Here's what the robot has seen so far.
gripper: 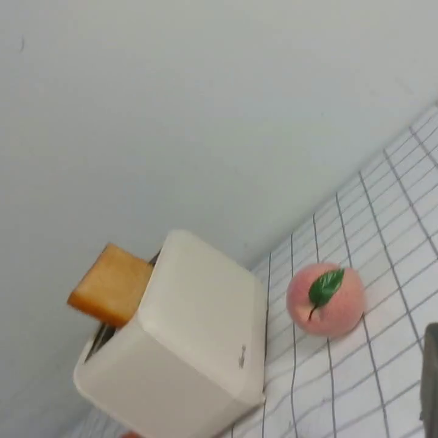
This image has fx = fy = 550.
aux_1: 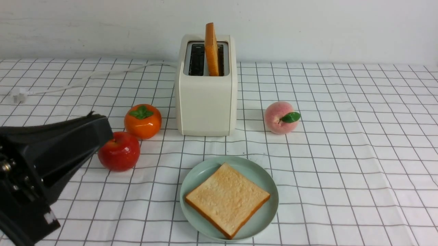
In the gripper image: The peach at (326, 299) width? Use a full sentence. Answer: In reality, the peach at (326, 299) is 0.073 m wide.
